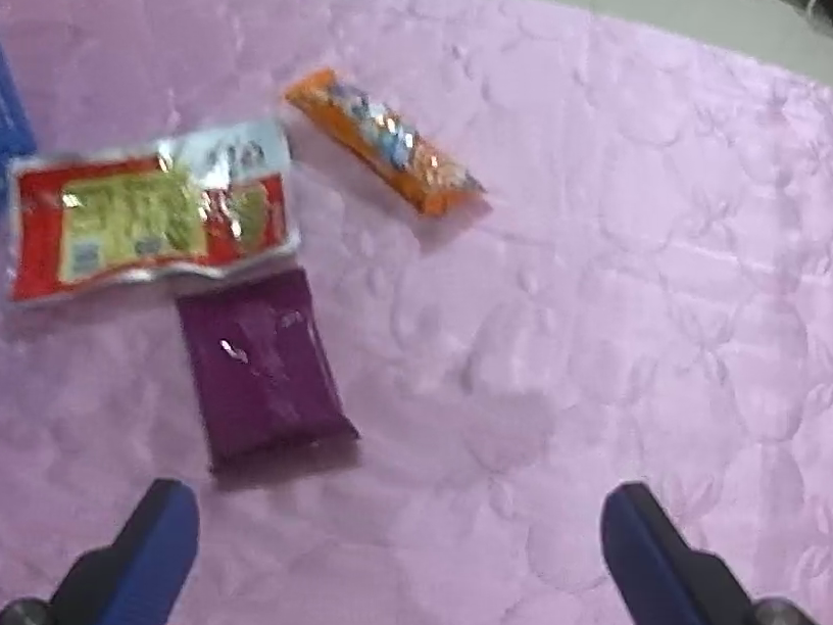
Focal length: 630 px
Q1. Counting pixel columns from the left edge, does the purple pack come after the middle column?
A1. No

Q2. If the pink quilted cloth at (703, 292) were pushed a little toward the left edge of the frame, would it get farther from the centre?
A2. No

